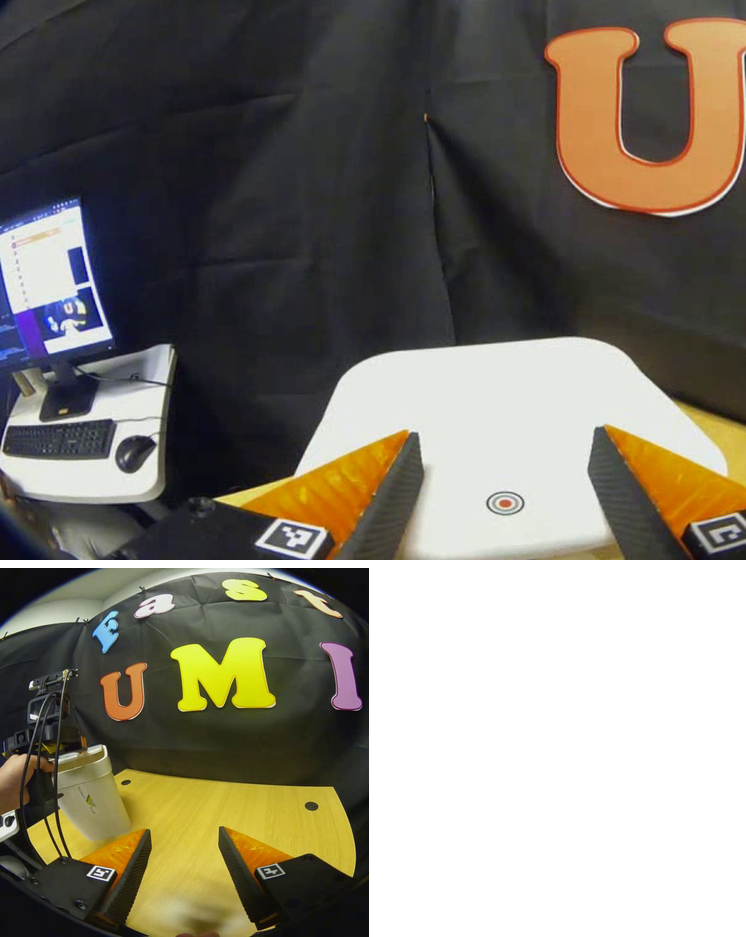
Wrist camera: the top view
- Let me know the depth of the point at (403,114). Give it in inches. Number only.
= 25.9
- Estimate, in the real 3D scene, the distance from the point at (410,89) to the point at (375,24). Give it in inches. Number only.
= 6.6
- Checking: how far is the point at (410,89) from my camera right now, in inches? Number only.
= 25.3
